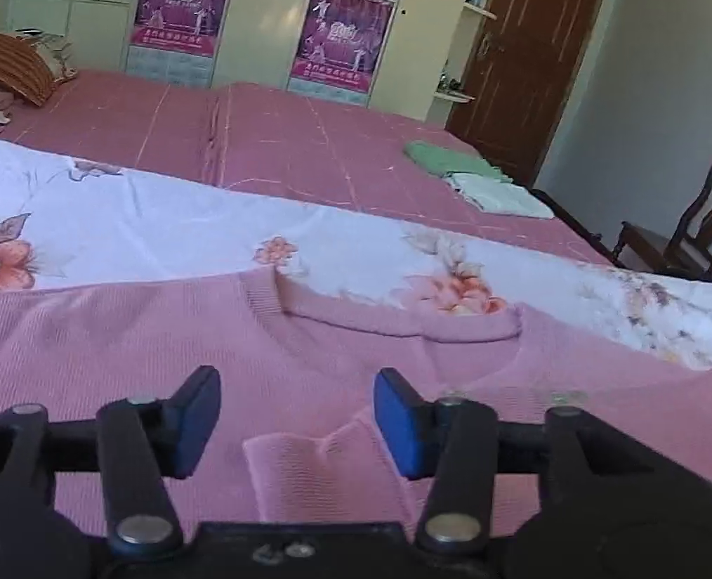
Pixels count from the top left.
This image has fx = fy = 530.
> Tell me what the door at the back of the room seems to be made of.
The door seems to be made of brown wood.
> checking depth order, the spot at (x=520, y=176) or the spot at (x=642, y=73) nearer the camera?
spot at (x=642, y=73)
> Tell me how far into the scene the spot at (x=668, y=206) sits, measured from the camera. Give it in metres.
2.49
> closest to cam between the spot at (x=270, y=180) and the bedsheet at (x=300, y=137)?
spot at (x=270, y=180)
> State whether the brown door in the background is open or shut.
It looks shut.
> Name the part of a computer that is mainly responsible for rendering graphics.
The graphics processing unit (GPU)
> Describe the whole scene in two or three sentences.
A pink ribbed knit garment lies on a white floral cloth, with a black gripper with blue-tipped fingers in front of it. Behind it is a wide surface with a pink cover, holding a green cloth and a white cloth. Two purple-pink posters, a brown door and some dark wooden furniture are visible in the background.
